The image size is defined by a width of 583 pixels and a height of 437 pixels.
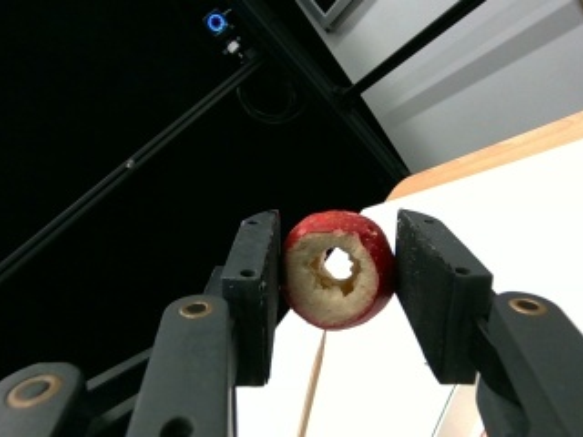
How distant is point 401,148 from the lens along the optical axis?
1.866 meters

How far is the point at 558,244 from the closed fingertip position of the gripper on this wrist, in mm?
244

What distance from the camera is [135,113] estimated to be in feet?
4.388

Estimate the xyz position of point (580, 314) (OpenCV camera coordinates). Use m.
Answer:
(0.169, 0.056, 0.224)

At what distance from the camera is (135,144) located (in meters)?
1.326

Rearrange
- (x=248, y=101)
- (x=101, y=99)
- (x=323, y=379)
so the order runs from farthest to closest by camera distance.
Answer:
1. (x=248, y=101)
2. (x=101, y=99)
3. (x=323, y=379)

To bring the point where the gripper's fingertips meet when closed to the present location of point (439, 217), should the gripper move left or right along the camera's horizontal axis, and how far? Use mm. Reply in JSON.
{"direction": "right", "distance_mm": 154}

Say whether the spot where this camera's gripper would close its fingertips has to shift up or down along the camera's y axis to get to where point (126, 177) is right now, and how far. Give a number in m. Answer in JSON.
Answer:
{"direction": "up", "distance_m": 0.139}

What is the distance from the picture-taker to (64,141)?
1235 mm

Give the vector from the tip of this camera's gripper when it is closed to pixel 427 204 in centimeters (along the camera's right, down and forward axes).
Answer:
(15.7, -2.3, 37.6)

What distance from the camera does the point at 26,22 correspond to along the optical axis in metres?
1.227

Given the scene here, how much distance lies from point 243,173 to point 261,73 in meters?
0.416

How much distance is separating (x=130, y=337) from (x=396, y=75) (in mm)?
1443

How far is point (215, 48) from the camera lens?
4.902 feet

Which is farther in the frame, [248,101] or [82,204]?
[248,101]

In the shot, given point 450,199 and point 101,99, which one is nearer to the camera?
point 450,199

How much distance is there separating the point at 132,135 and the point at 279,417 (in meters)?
1.175

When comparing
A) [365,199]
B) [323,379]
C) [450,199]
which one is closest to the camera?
[323,379]

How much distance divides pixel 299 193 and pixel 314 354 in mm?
1184

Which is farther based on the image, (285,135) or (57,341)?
(285,135)

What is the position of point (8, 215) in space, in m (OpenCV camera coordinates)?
(-0.808, -0.008, 1.152)

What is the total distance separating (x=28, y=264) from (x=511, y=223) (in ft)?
4.138

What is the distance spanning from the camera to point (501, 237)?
33.0 cm

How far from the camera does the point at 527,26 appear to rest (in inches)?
50.35

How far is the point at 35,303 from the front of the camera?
1161 mm

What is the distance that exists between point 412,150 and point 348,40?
56.8 centimetres

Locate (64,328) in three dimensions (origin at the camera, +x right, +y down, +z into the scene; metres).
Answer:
(-0.671, 0.327, 1.190)
